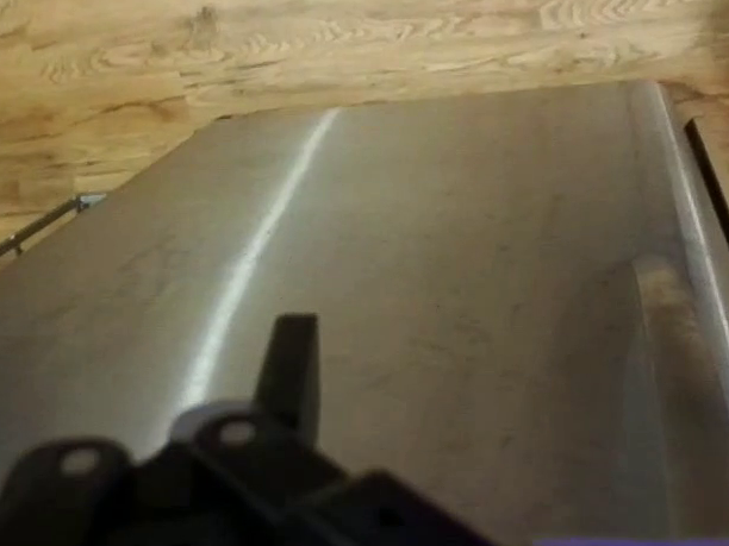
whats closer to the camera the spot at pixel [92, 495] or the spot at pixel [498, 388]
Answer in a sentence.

Between the spot at pixel [92, 495] and the spot at pixel [498, 388], the one that comes first in depth is the spot at pixel [92, 495].

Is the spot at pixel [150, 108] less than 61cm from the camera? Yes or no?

No.

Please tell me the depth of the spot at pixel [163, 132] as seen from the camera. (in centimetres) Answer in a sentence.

The z-distance from the camera to the spot at pixel [163, 132] is 142.0cm.

